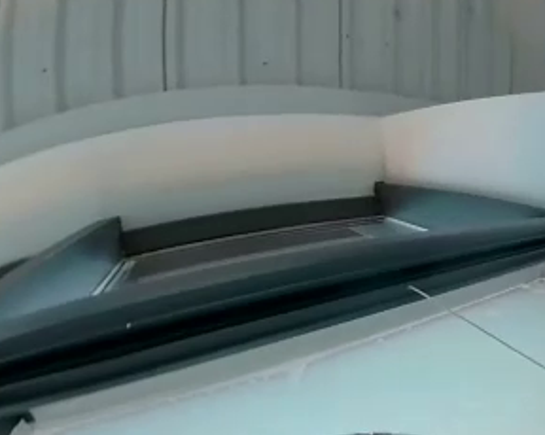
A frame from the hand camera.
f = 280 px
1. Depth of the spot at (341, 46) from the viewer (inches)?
about 50.0 in
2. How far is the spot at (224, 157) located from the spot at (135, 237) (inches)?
about 14.1 in
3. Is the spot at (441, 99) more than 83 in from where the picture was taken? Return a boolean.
false
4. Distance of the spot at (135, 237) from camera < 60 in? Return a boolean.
true
